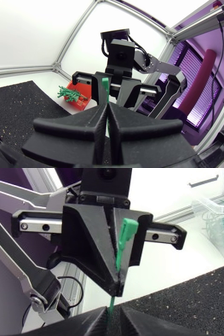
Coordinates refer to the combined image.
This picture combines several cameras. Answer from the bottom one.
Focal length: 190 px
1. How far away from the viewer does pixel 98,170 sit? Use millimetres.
166
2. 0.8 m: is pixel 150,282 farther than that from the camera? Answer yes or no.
no
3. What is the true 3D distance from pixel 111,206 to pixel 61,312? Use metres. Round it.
0.36
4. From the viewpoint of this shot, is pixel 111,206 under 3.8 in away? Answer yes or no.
no
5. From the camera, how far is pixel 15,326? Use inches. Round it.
57
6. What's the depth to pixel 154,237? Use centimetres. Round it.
19
